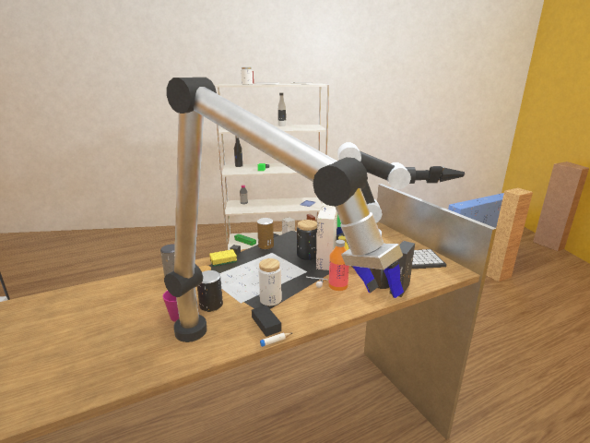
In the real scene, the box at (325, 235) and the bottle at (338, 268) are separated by 0.15 meters, point to point.
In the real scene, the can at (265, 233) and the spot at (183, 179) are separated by 0.71 meters, point to point.
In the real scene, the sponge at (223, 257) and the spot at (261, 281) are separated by 0.32 meters, point to point.
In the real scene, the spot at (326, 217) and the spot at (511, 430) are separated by 1.39 meters, point to point.
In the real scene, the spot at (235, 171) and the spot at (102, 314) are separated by 1.64 meters, point to point.
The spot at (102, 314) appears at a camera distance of 1.13 meters.
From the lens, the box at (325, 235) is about 1.32 meters away.
